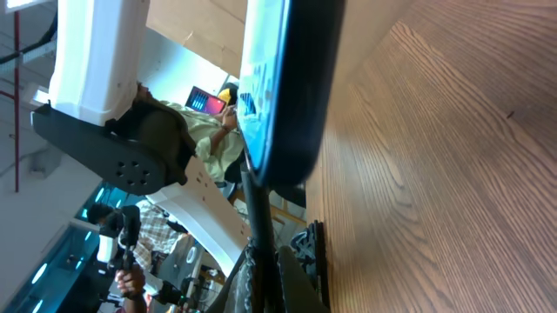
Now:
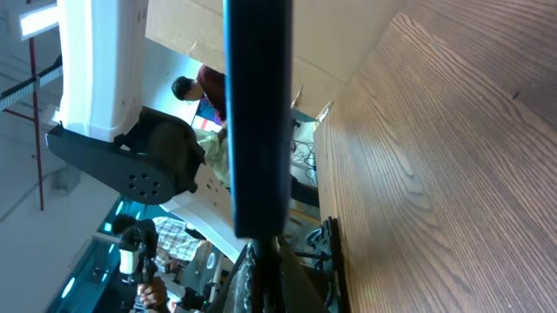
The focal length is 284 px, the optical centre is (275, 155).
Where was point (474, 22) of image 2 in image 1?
[474, 38]
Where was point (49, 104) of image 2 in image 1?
[31, 82]
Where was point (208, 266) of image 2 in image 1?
[188, 260]
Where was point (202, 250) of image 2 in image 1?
[182, 244]
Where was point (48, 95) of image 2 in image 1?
[30, 72]
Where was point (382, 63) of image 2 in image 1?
[379, 71]
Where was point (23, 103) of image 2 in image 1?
[4, 80]
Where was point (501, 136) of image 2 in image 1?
[494, 155]
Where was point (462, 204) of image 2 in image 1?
[450, 219]
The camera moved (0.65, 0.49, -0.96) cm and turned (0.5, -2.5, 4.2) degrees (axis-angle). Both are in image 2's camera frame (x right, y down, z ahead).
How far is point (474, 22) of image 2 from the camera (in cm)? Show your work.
In image 1: (474, 38)
Lens distortion: small
Without the rotation = (474, 38) rotated by (-0.5, 2.5, -4.2) degrees = (483, 22)
Disparity in x = 483 − 474 = 9 px, too small to triangulate
Depth ≈ 44.3 cm
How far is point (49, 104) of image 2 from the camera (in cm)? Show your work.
In image 1: (31, 82)
Lens distortion: small
Without the rotation = (31, 82) rotated by (-0.5, 2.5, -4.2) degrees = (48, 104)
Disparity in x = 48 − 49 = -1 px, too small to triangulate
Depth ≈ 375.4 cm
